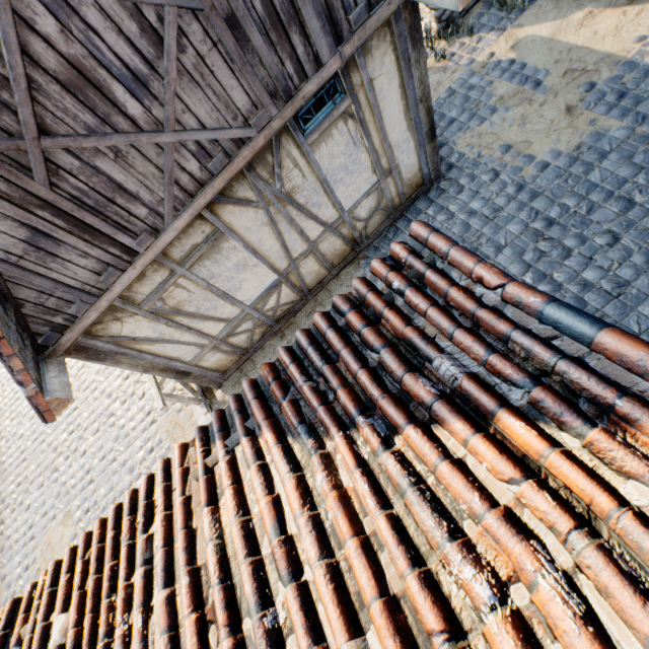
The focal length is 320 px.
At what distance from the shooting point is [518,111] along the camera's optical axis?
5.67m

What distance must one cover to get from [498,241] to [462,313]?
4091 mm

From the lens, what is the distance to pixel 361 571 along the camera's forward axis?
1.31m

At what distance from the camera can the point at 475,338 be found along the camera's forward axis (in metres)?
1.57

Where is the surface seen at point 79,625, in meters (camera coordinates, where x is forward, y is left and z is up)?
(2.13, 1.61, -1.97)

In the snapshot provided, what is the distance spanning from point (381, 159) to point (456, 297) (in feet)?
12.6

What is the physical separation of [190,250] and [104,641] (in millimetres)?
3562

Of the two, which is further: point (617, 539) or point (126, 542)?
point (126, 542)

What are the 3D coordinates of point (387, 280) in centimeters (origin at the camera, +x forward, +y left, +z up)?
(214, -42, 29)

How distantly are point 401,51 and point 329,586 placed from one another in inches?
199

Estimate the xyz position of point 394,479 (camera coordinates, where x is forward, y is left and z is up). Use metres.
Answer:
(1.44, -0.31, -0.69)

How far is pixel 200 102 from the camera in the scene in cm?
287

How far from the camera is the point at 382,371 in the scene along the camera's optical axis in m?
1.83

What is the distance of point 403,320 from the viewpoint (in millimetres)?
1912

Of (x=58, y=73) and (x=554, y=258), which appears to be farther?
(x=554, y=258)

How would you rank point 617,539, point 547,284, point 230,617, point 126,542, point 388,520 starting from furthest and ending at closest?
point 547,284 → point 126,542 → point 230,617 → point 388,520 → point 617,539

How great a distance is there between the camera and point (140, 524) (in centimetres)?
226

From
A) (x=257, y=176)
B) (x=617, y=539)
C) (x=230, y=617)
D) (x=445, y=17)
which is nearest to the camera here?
(x=617, y=539)

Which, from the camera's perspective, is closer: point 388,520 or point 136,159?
point 388,520

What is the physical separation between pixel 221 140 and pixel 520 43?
6.53 m

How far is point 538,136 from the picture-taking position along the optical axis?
5371mm

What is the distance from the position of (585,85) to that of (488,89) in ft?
4.93

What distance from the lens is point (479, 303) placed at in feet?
5.54
